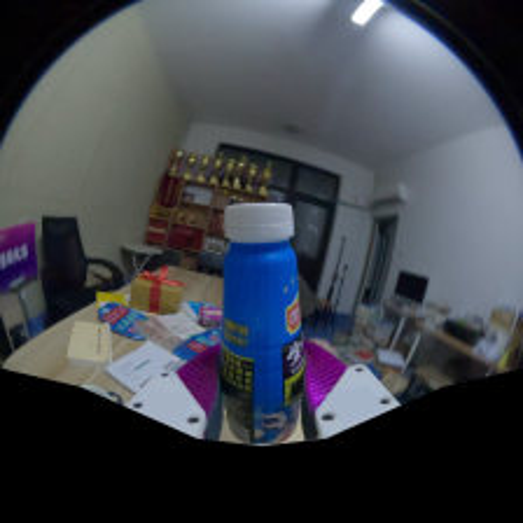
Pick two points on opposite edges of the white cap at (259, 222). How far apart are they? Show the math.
Actual size: about 1.6 cm
Edges: (259, 204), (259, 241)
Size in the image = 241 - 204 = 37 px
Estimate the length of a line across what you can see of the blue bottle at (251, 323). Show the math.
Actual size: about 3.7 cm
Edges: (222, 323), (300, 323)
Size in the image = 300 - 222 = 78 px
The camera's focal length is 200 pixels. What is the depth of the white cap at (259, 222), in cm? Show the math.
Distance from the camera = focal length * actual size / size in the image = 200 * 1.6 / 37 = 8.6 cm
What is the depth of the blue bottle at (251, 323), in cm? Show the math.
Distance from the camera = focal length * actual size / size in the image = 200 * 3.7 / 78 = 9.5 cm
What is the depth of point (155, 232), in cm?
298.8
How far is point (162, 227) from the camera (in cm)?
301.2
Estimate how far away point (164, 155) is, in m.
2.641
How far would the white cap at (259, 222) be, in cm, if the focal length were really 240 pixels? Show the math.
Distance from the camera = focal length * actual size / size in the image = 240 * 1.6 / 37 = 10.4 cm
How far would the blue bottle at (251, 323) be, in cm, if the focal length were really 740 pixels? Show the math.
Distance from the camera = focal length * actual size / size in the image = 740 * 3.7 / 78 = 35.1 cm
